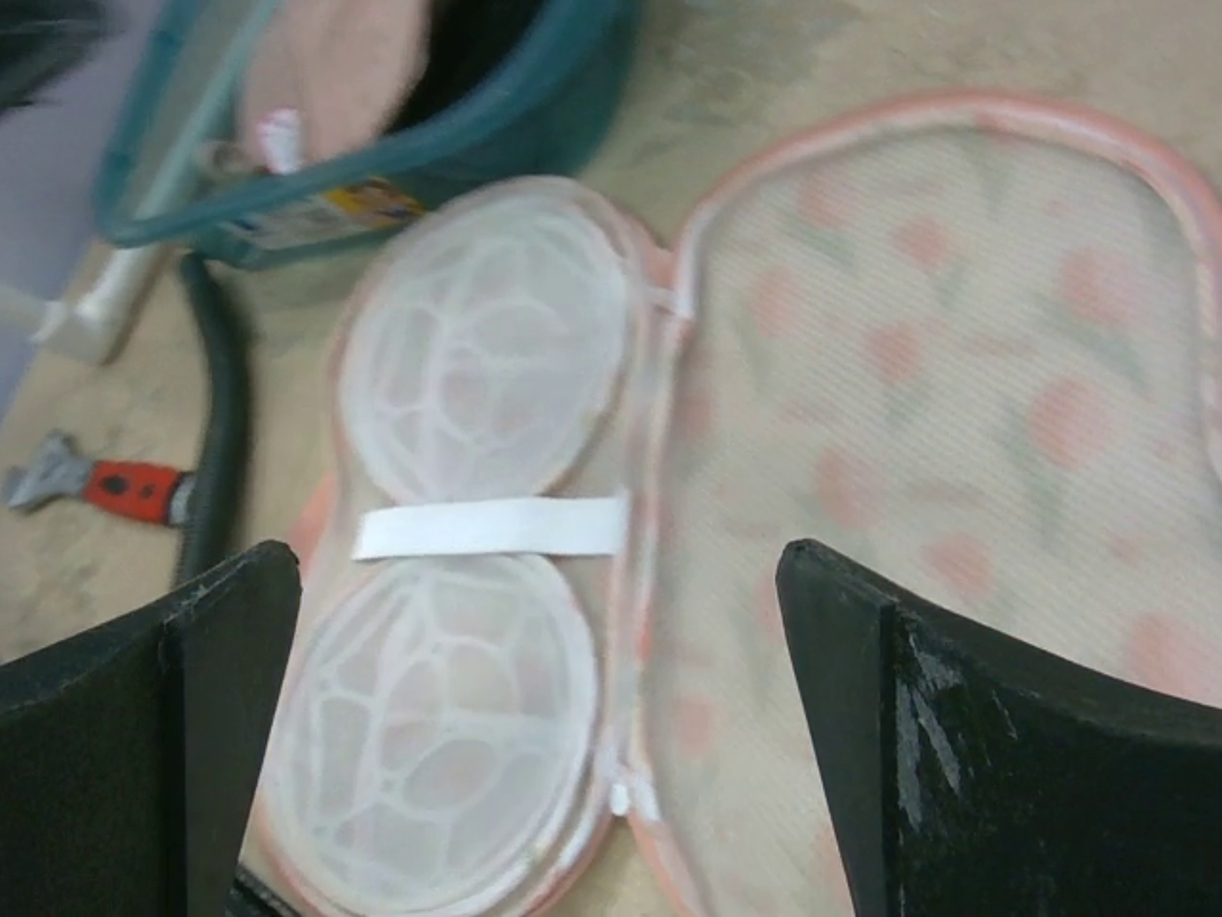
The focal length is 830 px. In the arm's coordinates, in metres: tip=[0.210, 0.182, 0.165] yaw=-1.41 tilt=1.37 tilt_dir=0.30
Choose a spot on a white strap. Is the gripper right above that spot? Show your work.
White strap: at (491, 526)
Where the gripper would land: (804, 690)
Offset right in the image ≈ -0.115 m
Offset up in the image ≈ 0.075 m
Image right, in the arm's axes = (cos(yaw), sin(yaw)) = (cos(-1.41), sin(-1.41)) = (0.160, -0.987)
Image up, in the arm's axes = (-sin(yaw), cos(yaw)) = (0.987, 0.160)
Move = offset right × image right + offset up × image up = -0.115 × (0.160, -0.987) + 0.075 × (0.987, 0.160) = (0.056, 0.126) m
Target = tip + move = (0.210, 0.182) + (0.056, 0.126) = (0.266, 0.308) m
Length of the move = √(0.056² + 0.126²) = 0.138 m
Lined up (within 0.02 m)? 0.138 ≥ 0.02, so no
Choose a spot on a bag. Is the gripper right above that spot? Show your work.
Bag: at (539, 575)
Where the gripper would land: (804, 690)
Offset right in the image ≈ -0.096 m
Offset up in the image ≈ 0.053 m
Image right, in the arm's axes = (cos(yaw), sin(yaw)) = (cos(-1.41), sin(-1.41)) = (0.160, -0.987)
Image up, in the arm's axes = (-sin(yaw), cos(yaw)) = (0.987, 0.160)
Move = offset right × image right + offset up × image up = -0.096 × (0.160, -0.987) + 0.053 × (0.987, 0.160) = (0.037, 0.103) m
Target = tip + move = (0.210, 0.182) + (0.037, 0.103) = (0.247, 0.285) m
Length of the move = √(0.037² + 0.103²) = 0.109 m
Lined up (within 0.02 m)? 0.109 ≥ 0.02, so no
